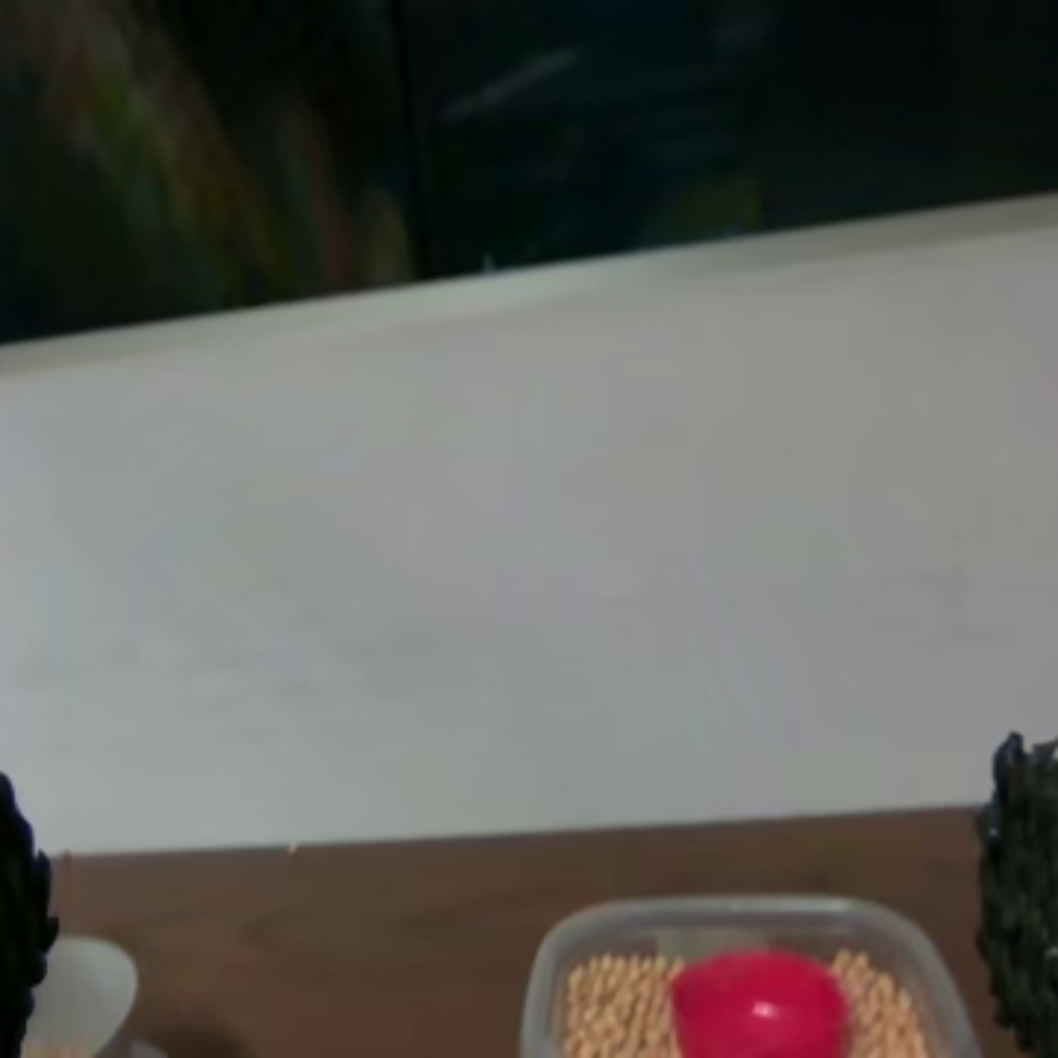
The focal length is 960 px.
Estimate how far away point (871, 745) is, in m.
0.62
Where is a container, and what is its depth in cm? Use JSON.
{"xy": [689, 927], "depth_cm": 41.9}
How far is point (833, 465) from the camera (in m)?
0.60
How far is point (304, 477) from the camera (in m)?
0.64
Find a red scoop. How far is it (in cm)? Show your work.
Position in the image: (762, 1009)
Edge pixels: (674, 1005), (844, 1005)
Span in the image = 844 - 674 = 170 px
Actual span ≈ 6.3 cm
Depth = focal length * actual span / span in the image = 960 * 6.3 / 170 = 35.6 cm
